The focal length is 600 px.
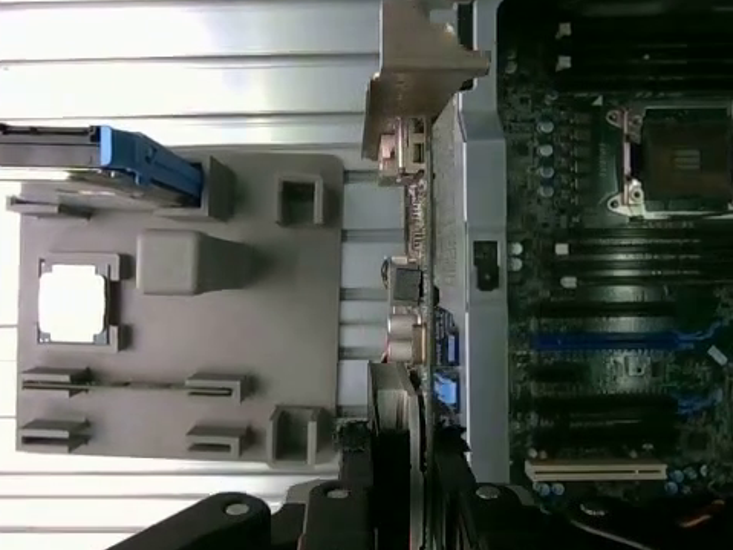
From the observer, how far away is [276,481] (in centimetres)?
40.7

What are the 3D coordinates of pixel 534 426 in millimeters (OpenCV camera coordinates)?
(109, 98, 388)

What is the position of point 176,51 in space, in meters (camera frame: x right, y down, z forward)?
(-0.130, -0.153, 0.411)

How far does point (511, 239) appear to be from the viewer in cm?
38.7

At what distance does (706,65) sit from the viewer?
0.38 m

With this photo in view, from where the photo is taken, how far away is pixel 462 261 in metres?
0.24

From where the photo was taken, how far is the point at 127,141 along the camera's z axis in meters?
0.25

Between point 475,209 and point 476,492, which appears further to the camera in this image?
point 475,209

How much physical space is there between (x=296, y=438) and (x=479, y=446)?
0.17 metres

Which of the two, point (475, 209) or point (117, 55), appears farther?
point (117, 55)

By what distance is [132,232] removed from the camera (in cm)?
40.3

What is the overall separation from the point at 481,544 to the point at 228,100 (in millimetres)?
374

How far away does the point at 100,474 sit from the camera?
0.41m

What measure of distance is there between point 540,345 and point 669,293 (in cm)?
8.9

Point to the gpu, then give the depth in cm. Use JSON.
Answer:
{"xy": [395, 495], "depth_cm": 13.8}

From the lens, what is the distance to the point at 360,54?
0.41 meters

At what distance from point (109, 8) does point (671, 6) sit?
14.64 inches

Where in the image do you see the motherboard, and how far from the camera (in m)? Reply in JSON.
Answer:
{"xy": [645, 279], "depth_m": 0.384}
